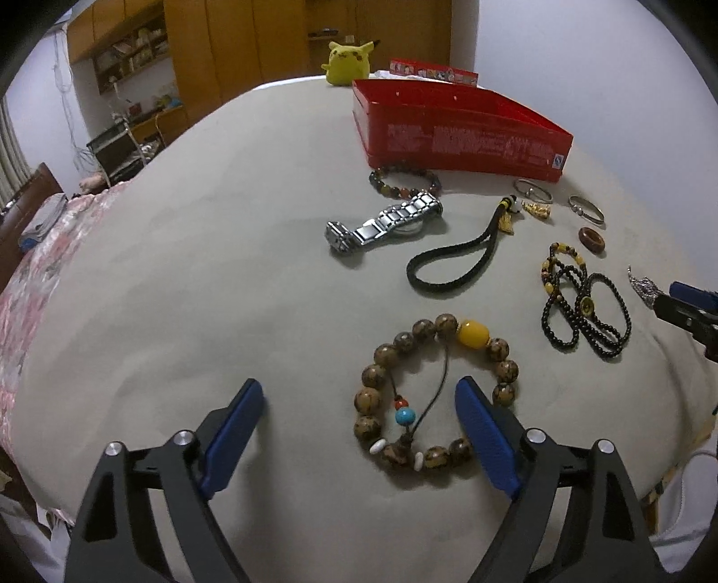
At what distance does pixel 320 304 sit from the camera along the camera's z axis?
0.15 meters

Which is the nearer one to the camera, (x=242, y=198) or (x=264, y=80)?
(x=242, y=198)

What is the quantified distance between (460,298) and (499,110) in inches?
16.61

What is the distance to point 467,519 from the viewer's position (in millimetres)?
81

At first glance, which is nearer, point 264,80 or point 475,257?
point 475,257

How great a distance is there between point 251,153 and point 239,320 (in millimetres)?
262

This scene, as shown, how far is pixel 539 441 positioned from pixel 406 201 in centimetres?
19.0

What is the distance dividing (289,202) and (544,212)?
22.1 cm

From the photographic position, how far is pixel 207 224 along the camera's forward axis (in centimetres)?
20.1

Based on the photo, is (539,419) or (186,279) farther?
(186,279)

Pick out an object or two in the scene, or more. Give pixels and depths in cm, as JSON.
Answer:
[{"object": "desk", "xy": [179, 269], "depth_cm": 17.0}, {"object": "red box", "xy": [457, 135], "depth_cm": 21.5}]

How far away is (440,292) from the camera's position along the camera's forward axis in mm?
149

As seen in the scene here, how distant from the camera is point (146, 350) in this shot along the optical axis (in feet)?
0.43

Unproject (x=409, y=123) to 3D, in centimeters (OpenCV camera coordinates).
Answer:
(4.5, -16.4, 20.7)

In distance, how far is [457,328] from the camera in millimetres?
135

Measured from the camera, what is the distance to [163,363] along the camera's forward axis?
126mm

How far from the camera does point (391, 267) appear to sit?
0.16 meters

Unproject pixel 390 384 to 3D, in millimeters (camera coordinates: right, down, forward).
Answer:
(14, 35, 119)
